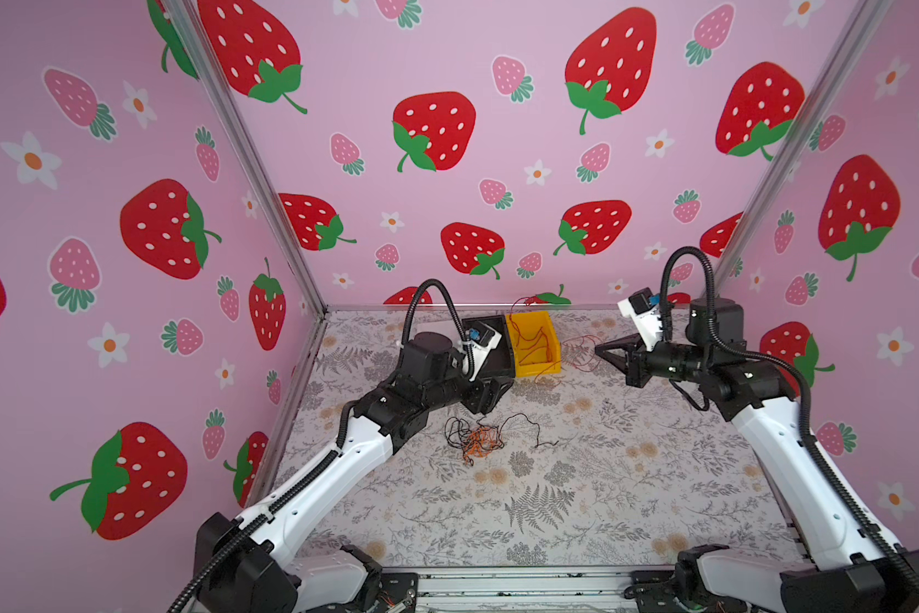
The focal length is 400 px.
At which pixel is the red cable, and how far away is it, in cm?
(528, 340), 114.4 cm
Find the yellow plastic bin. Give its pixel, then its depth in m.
(536, 347), 1.102 m
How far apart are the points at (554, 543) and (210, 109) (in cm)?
111.2
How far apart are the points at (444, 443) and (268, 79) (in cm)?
84.1
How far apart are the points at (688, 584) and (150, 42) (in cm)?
126.9
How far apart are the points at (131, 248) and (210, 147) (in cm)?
30.3
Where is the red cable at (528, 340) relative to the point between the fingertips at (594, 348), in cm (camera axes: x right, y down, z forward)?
-7.9, -2.2, 43.0
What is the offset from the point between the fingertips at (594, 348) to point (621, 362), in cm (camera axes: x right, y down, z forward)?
3.8, 2.3, -2.8
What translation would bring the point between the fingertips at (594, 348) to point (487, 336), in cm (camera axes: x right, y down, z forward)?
-19.0, -2.0, -7.6
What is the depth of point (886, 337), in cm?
68.2
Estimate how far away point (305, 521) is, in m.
0.435
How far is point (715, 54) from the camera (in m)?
0.768
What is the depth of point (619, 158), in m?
0.929
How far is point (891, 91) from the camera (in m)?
0.681
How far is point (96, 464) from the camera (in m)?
0.560
